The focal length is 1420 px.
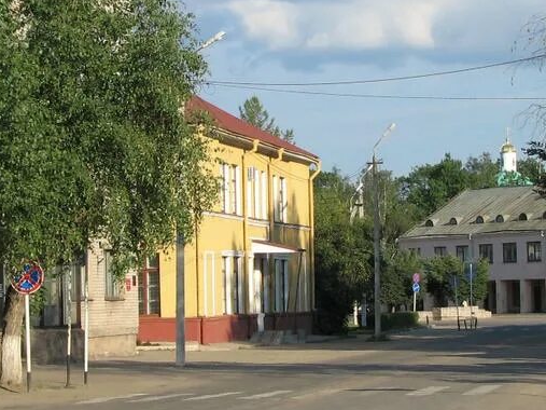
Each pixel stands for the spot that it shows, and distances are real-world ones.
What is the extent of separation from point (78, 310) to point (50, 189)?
1741 centimetres

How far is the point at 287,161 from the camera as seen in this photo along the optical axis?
6303cm

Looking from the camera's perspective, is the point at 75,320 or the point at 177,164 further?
the point at 75,320

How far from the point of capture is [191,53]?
2746cm

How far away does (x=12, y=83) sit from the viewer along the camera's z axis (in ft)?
76.2

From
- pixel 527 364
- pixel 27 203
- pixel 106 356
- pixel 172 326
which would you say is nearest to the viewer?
pixel 27 203

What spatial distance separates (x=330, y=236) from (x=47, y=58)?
142ft

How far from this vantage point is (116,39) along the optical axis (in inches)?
1051

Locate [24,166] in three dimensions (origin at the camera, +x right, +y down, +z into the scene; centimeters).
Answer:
(-411, -63, 2334)

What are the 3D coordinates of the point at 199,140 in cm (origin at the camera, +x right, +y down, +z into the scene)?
(-150, -131, 2897)

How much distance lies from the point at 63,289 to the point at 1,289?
3.83 m

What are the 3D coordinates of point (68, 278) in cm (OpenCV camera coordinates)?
(-586, 211, 4048)

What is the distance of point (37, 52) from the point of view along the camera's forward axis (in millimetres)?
25504

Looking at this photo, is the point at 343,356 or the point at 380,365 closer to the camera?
the point at 380,365

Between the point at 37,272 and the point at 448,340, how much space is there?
3293 centimetres

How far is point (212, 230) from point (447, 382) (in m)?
24.7

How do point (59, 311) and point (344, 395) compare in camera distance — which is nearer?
point (344, 395)

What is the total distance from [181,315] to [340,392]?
11018 mm

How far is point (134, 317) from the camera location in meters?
45.1

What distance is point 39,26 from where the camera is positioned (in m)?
25.8

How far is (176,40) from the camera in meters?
27.0

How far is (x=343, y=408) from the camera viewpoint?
21.8 meters

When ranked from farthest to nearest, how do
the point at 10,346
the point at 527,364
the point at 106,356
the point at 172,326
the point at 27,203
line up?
the point at 172,326 → the point at 106,356 → the point at 527,364 → the point at 10,346 → the point at 27,203
